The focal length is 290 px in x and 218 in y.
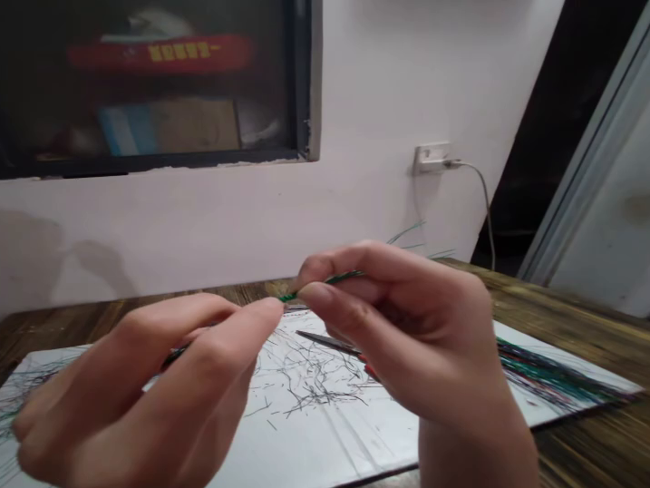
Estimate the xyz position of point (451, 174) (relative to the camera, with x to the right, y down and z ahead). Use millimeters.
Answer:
(304, -220, 856)

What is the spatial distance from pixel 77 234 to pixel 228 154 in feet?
1.343

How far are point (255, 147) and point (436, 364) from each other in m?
0.710

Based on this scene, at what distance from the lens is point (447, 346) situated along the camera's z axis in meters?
0.106

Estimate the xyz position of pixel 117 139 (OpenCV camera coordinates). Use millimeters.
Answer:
(-431, -291, 573)

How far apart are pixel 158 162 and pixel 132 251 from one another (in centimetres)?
26.6

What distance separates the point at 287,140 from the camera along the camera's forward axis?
0.717 metres

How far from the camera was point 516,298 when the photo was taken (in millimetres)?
687

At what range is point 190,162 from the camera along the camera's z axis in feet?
2.040

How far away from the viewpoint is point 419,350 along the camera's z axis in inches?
3.88

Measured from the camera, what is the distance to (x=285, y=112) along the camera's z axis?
0.703 m

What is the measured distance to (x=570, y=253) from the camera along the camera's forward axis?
165.1 cm

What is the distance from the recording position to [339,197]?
2.532ft

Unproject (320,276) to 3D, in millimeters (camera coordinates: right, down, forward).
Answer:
(-2, 17, 114)

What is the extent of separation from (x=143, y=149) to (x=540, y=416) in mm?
857

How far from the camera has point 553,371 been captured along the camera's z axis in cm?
41.7
